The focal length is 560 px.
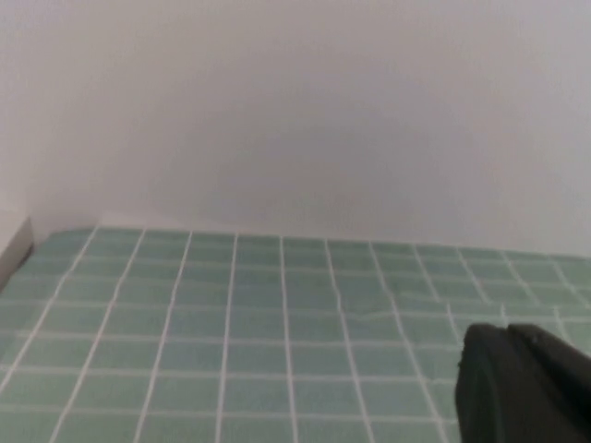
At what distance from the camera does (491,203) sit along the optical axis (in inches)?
25.46

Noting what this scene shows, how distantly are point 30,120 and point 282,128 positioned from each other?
0.861 feet

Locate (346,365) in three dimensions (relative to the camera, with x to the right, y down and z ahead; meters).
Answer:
(0.045, 0.109, 0.447)

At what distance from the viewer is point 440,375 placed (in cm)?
44.2

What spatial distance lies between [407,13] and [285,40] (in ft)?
0.392

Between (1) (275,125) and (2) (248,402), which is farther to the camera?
(1) (275,125)

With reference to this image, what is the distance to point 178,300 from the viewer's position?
518 mm

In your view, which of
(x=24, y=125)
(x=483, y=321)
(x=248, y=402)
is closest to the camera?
(x=248, y=402)

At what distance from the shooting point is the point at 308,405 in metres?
0.404

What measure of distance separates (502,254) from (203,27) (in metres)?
0.419

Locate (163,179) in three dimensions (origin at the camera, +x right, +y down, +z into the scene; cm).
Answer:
(-14.0, -5.5, 62.4)

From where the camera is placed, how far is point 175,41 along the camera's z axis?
0.549 m

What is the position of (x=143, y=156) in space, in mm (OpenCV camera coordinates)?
(-159, -79, 610)

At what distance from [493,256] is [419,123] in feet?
0.603

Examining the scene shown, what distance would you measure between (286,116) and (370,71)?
9.7cm

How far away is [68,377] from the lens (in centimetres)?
41.4

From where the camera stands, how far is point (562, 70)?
0.573m

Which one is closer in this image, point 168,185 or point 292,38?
point 292,38

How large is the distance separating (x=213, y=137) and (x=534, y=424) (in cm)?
55.1

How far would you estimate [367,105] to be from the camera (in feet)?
1.925

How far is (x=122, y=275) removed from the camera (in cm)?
55.1

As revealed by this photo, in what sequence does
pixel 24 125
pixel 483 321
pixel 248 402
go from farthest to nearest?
pixel 24 125 > pixel 483 321 > pixel 248 402

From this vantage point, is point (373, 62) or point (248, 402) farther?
point (373, 62)
